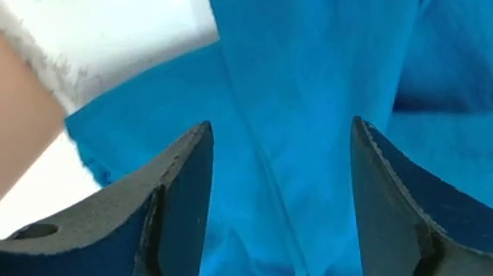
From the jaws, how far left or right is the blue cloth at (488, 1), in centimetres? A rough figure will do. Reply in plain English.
Measured sideways from the fingers, the position of the blue cloth at (488, 1) is 7 centimetres right.

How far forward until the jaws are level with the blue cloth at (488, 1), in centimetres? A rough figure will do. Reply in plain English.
For the fingertips to be even with the blue cloth at (488, 1), the arm must advance 5 centimetres.

